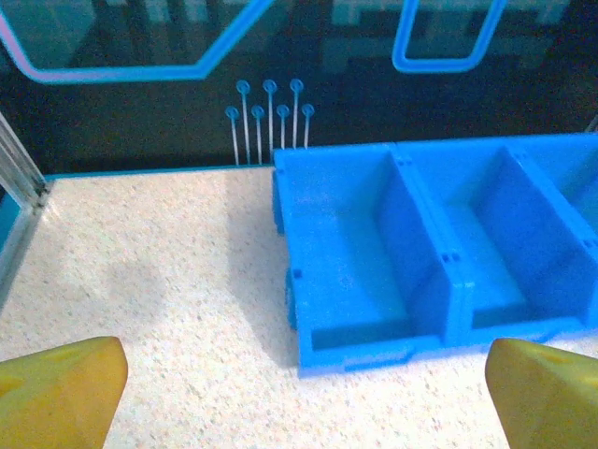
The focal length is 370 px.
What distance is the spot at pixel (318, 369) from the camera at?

13.4 in

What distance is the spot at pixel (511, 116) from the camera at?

23.3 in

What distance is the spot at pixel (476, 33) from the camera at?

18.8 in

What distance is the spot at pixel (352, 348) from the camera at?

13.5 in

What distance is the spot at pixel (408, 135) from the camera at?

23.4 in

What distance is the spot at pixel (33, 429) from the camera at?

2.5 in

